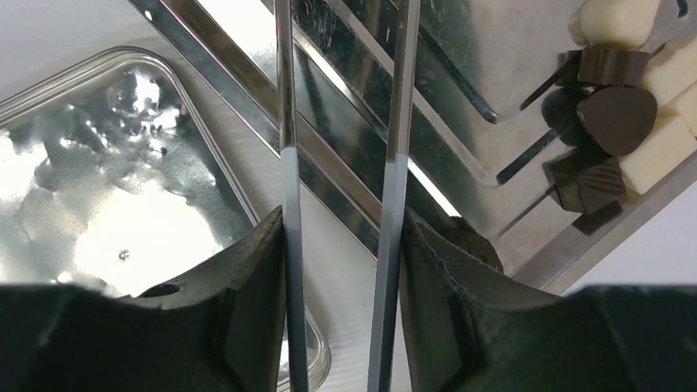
In this image, the metal tray at (103,203) sits on the gripper's left.
The fingertips would draw level with the metal tray at (103,203) after a forward move of two centimetres.
